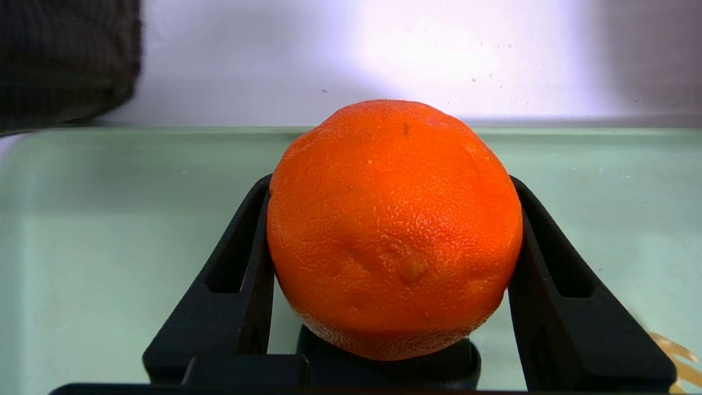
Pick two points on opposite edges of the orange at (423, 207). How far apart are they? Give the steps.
Actual span ~ 6.3 cm
Edge pixels: (287, 300), (497, 158)
Span in pixels = sqrt((497 - 287)**2 + (300 - 158)**2) = 254 px
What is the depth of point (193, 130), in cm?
16.8
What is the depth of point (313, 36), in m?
0.168
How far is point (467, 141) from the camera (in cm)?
8.8
